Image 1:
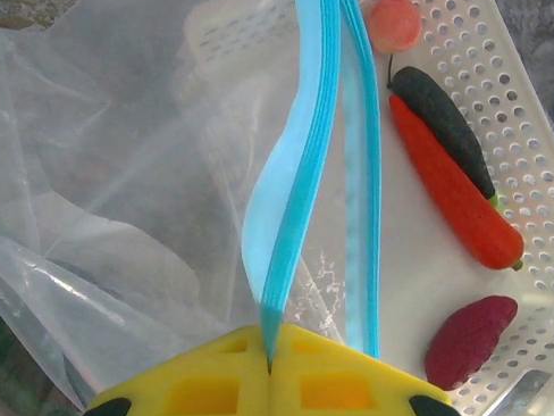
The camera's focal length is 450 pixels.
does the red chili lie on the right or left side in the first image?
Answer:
Right
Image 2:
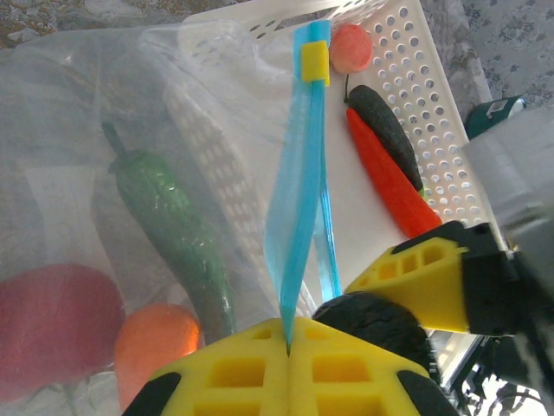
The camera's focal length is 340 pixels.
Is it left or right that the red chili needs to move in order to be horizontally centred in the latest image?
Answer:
Left
